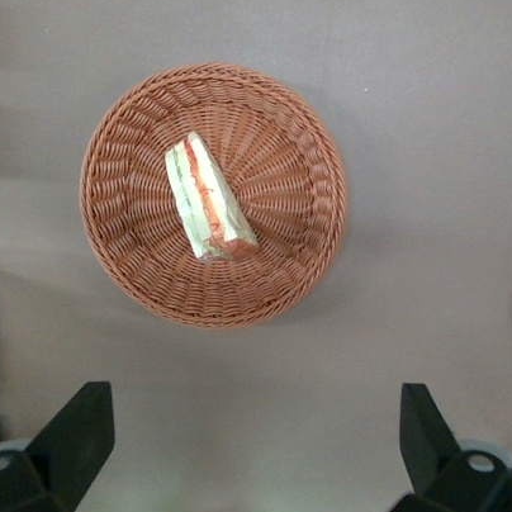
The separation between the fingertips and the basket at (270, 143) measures 431 millimetres.
